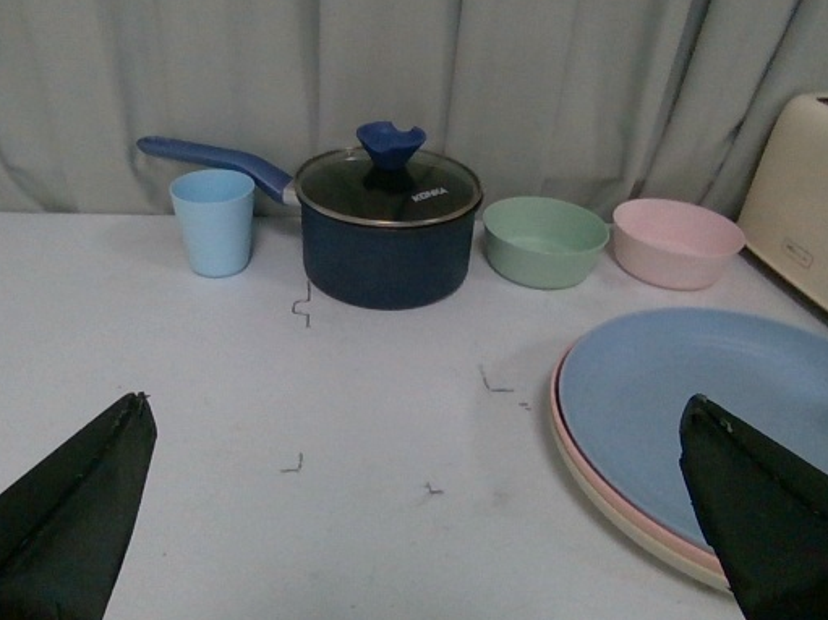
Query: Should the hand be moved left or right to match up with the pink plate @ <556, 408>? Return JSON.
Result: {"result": "right"}
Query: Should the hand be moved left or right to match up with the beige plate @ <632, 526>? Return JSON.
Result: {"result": "right"}
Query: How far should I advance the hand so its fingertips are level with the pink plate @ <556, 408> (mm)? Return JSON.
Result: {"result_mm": 239}
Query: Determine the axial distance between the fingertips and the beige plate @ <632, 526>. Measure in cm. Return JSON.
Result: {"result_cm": 15.3}
